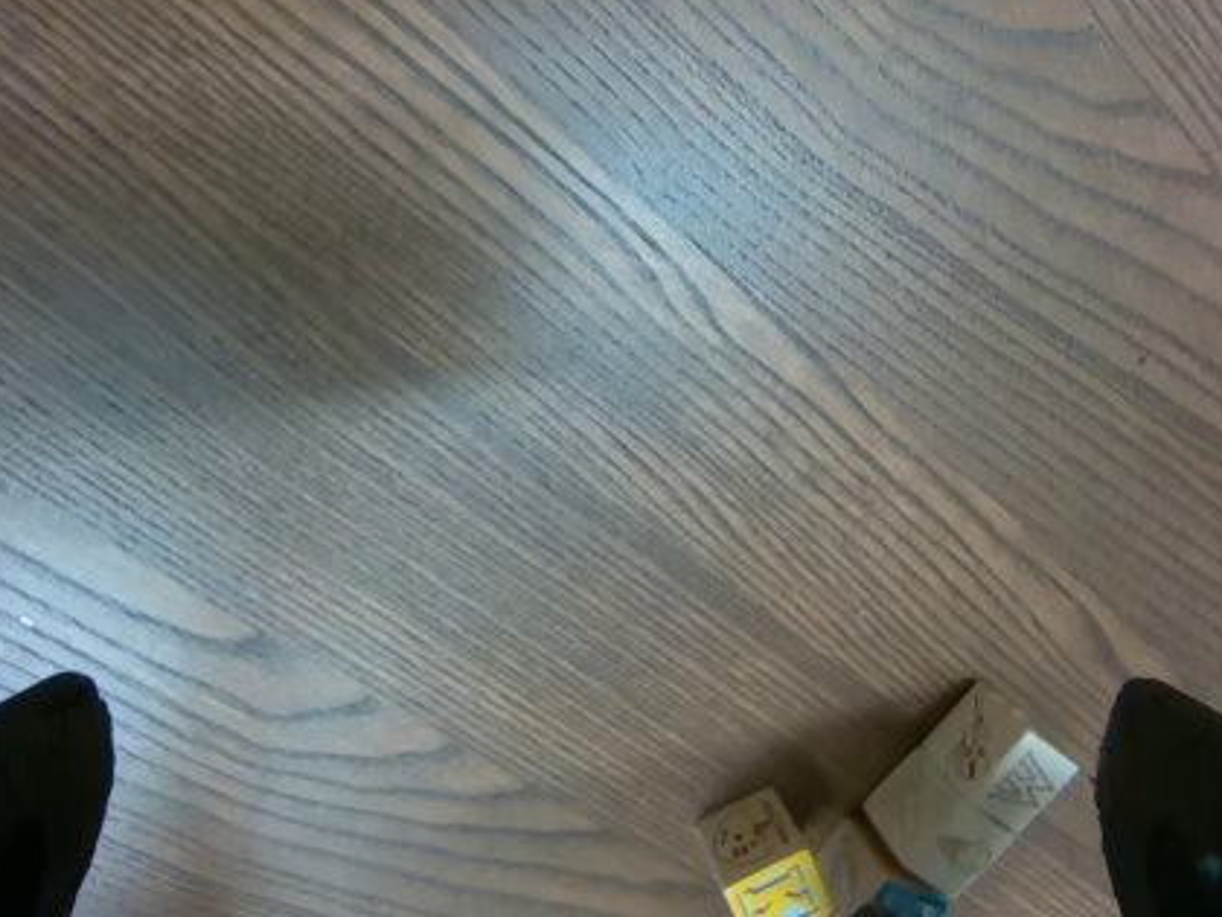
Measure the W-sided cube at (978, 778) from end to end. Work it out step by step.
True span ~ 6.0 cm
Edges: (900, 861), (1029, 726)
Span in pixels = sqrt((1029 - 900)**2 + (861 - 726)**2) = 187 px
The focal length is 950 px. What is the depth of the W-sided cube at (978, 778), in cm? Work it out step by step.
Depth = focal length * true span / span in pixels = 950 * 6.0 / 187 = 30.5 cm
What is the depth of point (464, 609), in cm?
27.9
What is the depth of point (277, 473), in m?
0.256
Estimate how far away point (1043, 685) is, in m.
0.333
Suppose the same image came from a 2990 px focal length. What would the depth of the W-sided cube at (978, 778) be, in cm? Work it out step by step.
Depth = focal length * true span / span in pixels = 2990 * 6.0 / 187 = 95.9 cm
